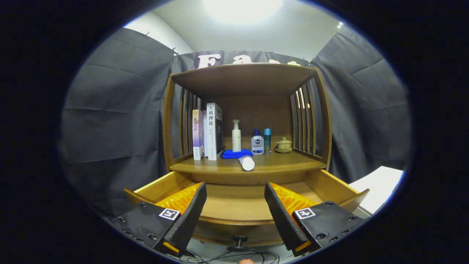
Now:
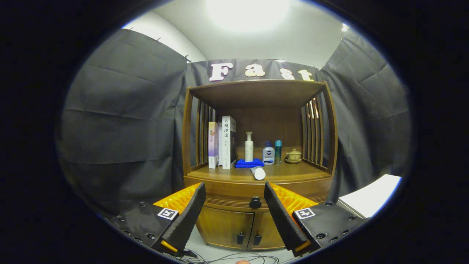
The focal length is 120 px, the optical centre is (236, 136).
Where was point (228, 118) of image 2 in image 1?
[212, 105]
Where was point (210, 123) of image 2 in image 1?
[194, 111]
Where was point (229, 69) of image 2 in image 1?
[216, 60]
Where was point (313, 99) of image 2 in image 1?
[303, 86]
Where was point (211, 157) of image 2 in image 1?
[195, 148]
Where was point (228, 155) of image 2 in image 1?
[214, 145]
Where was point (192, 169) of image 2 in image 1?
[176, 162]
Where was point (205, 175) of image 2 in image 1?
[190, 168]
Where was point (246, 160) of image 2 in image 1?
[233, 150]
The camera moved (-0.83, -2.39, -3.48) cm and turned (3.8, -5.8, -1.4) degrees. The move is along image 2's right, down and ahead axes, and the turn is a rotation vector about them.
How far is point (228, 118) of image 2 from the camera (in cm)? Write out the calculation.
In image 1: (212, 105)
Lens distortion: too large to triangulate
Estimated depth ≈ 53.3 cm
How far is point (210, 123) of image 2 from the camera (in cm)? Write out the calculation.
In image 1: (194, 111)
Lens distortion: too large to triangulate
Estimated depth ≈ 53.8 cm
